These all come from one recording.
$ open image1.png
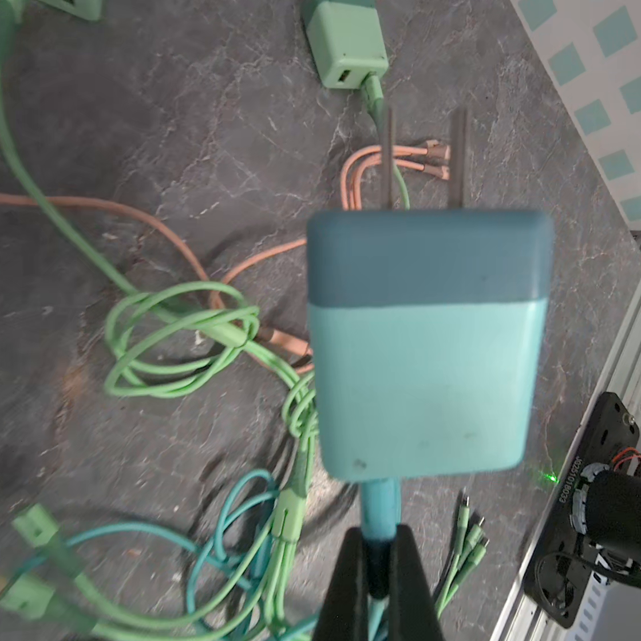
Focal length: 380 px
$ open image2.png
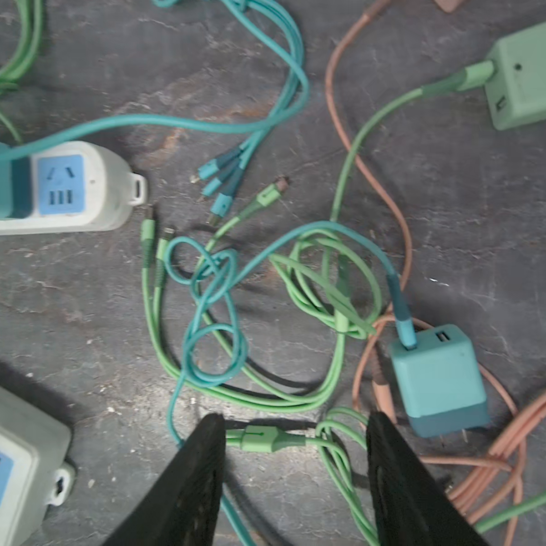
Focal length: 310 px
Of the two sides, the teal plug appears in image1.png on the right.
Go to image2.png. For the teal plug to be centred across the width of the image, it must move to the left.
